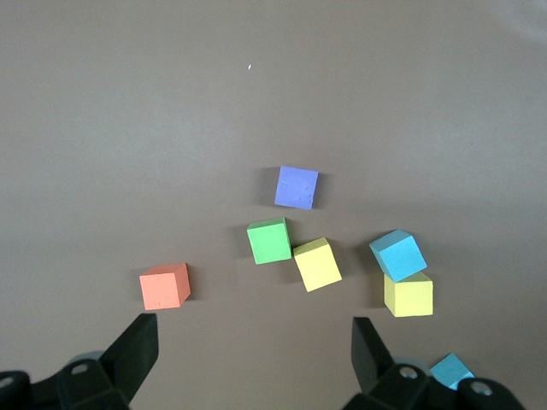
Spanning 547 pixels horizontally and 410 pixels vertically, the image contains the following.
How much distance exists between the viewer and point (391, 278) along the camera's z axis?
549 millimetres

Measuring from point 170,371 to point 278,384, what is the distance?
206 mm

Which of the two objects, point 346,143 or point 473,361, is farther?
point 473,361

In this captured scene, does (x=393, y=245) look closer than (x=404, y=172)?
Yes

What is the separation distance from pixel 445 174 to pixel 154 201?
512 mm

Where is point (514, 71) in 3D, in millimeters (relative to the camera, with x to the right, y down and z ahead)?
(399, -230, 549)

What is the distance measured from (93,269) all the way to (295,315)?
37.9cm

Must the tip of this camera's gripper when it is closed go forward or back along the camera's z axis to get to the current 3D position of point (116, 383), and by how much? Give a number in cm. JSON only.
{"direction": "back", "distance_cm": 5.0}

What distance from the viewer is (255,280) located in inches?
23.64

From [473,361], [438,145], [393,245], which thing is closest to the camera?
[393,245]

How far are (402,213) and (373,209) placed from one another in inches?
2.04

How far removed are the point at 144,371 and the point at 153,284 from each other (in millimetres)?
437

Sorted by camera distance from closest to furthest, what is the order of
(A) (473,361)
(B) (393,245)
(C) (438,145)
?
1. (B) (393,245)
2. (C) (438,145)
3. (A) (473,361)

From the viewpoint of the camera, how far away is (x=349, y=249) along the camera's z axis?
1.939 ft

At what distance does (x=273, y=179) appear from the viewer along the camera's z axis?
0.578 m

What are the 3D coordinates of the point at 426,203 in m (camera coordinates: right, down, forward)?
(0.263, -0.009, 0.579)

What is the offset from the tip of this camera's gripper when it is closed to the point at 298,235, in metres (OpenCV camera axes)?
(0.050, -0.015, 0.425)

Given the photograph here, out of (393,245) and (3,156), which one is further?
(3,156)

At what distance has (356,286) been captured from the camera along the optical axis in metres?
0.599

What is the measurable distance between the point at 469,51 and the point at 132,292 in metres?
0.723

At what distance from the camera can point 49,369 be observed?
628mm

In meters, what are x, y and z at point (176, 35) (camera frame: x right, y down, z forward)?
(-0.167, -0.291, 0.552)

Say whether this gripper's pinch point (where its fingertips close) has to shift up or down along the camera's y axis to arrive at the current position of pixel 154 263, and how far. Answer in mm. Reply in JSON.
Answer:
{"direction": "down", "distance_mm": 37}

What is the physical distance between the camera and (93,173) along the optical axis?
0.582 metres

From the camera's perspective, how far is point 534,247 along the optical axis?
583 millimetres

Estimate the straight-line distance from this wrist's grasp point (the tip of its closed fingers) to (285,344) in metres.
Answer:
0.489

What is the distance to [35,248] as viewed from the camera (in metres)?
0.600
